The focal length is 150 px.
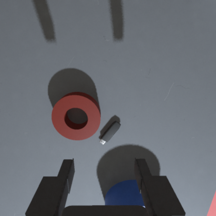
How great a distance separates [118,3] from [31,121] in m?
0.194

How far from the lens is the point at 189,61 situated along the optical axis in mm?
197

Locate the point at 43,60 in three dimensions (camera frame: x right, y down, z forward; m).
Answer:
(-0.084, -0.062, 0.190)

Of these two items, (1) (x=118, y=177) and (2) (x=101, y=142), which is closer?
(2) (x=101, y=142)

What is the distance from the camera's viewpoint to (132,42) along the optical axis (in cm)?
18.8

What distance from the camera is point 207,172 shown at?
25.8 centimetres

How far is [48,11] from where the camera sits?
173 millimetres

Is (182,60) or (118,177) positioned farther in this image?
(118,177)

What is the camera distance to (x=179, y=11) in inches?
7.03

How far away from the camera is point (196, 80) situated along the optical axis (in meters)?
0.206

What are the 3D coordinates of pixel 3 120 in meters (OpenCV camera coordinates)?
(-0.156, 0.019, 0.216)

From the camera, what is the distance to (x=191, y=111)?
221mm

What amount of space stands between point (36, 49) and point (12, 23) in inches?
1.51

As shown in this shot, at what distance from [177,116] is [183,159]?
0.078 metres

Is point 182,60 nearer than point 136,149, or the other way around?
point 182,60

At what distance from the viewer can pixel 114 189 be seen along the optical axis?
253mm

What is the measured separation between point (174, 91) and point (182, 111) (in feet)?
0.110
